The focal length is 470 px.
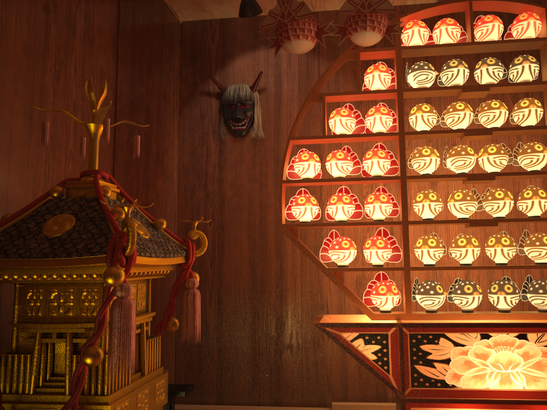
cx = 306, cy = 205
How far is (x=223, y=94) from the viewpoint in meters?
3.06

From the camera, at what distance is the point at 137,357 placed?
1.49 meters

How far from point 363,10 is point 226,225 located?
1.55 metres

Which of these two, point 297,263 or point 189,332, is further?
point 297,263

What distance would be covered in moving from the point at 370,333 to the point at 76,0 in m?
1.92

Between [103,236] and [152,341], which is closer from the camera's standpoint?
[103,236]

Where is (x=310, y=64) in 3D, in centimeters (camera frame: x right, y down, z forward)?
(3, -92, 308)

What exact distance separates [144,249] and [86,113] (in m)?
0.99

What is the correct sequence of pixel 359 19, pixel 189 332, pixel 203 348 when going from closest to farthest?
pixel 189 332, pixel 359 19, pixel 203 348

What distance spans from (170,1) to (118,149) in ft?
3.97

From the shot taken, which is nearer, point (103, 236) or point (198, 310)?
point (103, 236)

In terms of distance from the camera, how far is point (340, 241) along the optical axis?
2305 millimetres

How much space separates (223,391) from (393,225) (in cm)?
153

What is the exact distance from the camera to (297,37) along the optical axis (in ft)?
7.09

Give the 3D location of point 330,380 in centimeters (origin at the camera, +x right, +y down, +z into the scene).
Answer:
(15, 106, 283)

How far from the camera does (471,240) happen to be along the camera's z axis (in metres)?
2.23

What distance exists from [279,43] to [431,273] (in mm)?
1587

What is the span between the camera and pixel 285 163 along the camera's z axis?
7.85 feet

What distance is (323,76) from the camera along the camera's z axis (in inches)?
94.7

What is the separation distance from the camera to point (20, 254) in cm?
128

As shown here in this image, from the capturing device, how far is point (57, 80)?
187cm

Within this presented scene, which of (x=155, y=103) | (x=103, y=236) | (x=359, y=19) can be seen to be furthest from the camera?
(x=155, y=103)

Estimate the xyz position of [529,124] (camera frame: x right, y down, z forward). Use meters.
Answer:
(1.08, -0.39, 2.29)
